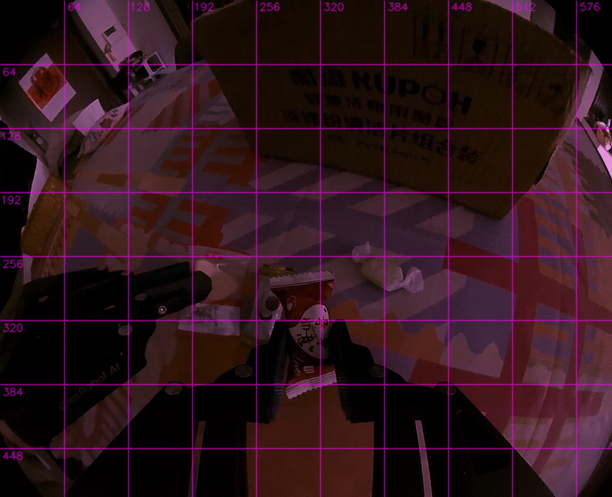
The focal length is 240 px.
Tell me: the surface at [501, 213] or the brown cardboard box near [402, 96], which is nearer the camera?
The brown cardboard box near [402, 96]
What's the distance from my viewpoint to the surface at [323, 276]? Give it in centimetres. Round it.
Around 12 cm
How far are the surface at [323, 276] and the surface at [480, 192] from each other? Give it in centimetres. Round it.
Around 13 cm
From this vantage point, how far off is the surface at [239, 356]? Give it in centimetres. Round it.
Around 15 cm
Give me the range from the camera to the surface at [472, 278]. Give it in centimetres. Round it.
Around 14 cm
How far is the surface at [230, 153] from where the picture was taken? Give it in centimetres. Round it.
Around 23 cm
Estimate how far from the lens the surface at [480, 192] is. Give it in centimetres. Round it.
Around 13 cm
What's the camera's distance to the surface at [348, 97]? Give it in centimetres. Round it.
Around 11 cm
